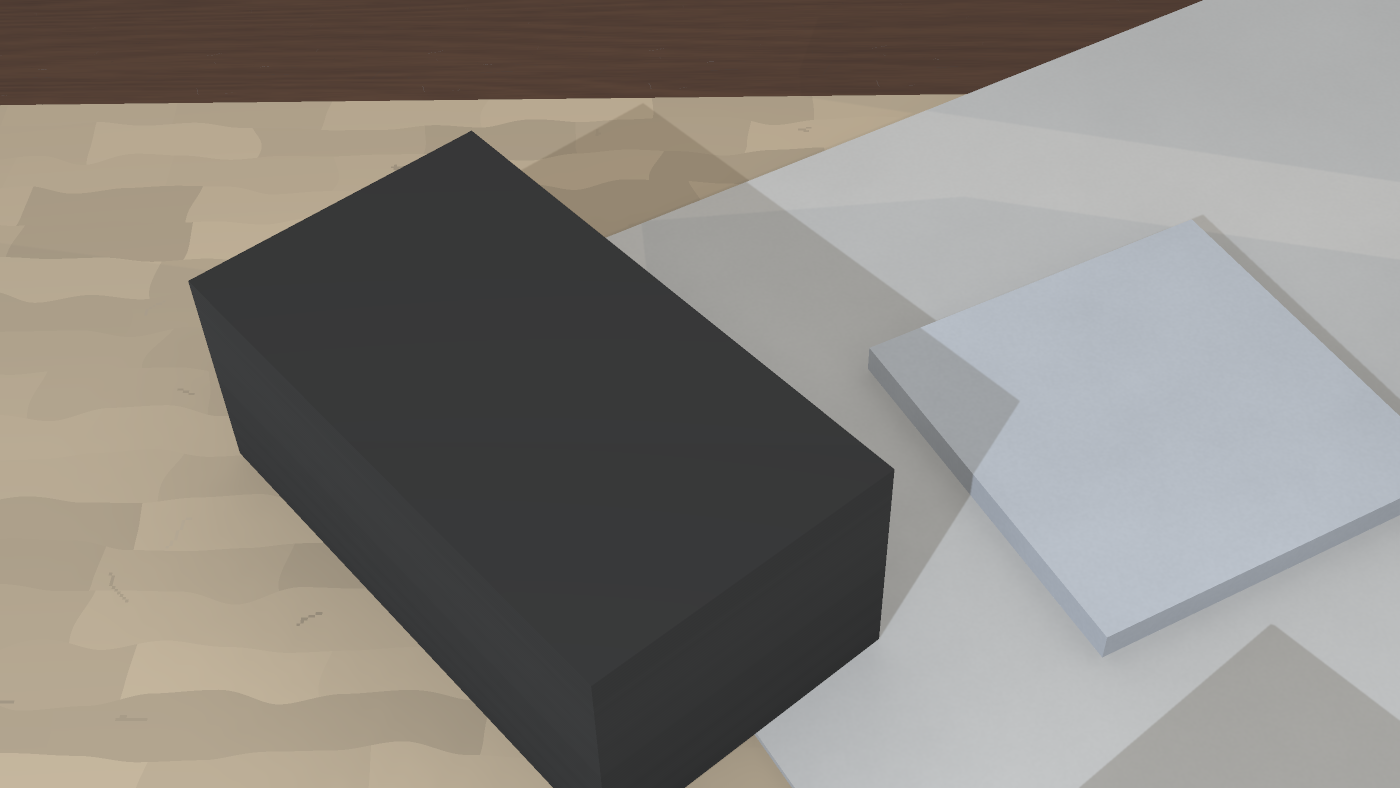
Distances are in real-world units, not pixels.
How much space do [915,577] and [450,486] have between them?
0.291ft

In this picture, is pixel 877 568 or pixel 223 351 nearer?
pixel 877 568

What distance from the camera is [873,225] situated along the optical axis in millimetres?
390

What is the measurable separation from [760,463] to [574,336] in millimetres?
41

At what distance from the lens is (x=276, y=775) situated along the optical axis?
0.305 metres

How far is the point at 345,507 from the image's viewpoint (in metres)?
0.313

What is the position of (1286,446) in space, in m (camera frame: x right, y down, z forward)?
(0.106, 0.010, 0.340)

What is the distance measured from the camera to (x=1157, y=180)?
39.9 centimetres

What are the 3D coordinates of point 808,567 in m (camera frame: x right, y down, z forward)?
(0.017, 0.026, 0.286)

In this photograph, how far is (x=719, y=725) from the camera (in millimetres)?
296

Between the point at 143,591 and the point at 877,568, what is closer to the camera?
the point at 877,568

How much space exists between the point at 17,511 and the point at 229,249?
0.246ft

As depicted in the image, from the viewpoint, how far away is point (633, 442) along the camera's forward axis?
29.1 cm

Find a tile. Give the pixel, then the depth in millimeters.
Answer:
[1149, 431], 343 millimeters

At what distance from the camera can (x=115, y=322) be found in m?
0.376

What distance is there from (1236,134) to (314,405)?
21.8cm

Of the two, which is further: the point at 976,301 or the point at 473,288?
the point at 976,301

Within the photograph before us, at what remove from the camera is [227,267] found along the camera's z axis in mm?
320
